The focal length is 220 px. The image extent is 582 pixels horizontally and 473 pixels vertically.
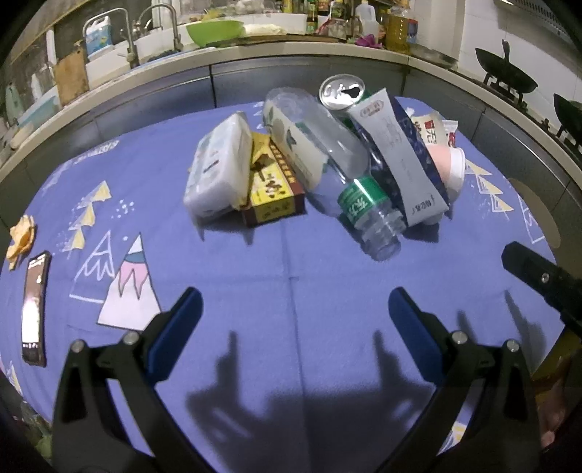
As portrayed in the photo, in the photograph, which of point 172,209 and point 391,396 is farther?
point 172,209

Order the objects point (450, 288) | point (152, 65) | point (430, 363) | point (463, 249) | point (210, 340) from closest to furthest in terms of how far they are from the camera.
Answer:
point (430, 363) → point (210, 340) → point (450, 288) → point (463, 249) → point (152, 65)

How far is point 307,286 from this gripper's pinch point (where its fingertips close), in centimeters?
4.8

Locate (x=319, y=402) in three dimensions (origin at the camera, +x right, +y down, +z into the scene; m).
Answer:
(0.017, 0.118, 0.119)

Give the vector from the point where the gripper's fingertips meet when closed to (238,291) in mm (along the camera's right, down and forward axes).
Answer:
(-45, 15, 41)

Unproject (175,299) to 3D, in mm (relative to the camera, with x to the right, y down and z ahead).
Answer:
(-100, 58, 164)

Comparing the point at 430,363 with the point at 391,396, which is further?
the point at 391,396

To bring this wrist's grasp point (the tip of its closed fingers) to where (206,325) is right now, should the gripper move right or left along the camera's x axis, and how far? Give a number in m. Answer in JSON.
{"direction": "left", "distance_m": 0.067}

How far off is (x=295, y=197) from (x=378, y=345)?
0.142 m

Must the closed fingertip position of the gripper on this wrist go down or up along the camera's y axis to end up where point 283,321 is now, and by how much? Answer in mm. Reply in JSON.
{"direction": "down", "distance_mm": 33}

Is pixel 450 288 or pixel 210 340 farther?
pixel 450 288

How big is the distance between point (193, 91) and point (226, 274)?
583 mm

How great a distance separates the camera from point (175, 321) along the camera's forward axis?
0.078m

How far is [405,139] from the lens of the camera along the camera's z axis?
0.155m

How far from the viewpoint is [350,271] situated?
0.604 ft

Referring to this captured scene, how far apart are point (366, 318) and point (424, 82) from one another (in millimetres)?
911

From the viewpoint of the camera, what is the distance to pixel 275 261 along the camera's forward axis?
0.190 metres

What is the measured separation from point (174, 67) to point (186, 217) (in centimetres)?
51.5

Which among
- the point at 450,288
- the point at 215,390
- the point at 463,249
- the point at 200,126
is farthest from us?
the point at 200,126

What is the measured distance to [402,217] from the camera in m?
0.180

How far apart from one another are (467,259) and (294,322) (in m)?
0.194

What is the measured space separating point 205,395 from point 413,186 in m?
0.225

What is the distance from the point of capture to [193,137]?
33.0cm

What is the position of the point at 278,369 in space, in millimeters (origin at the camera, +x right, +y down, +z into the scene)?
(-11, 96, 133)

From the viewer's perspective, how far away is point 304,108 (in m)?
0.203

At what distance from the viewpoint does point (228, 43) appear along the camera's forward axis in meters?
0.445

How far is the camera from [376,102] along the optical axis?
164 mm
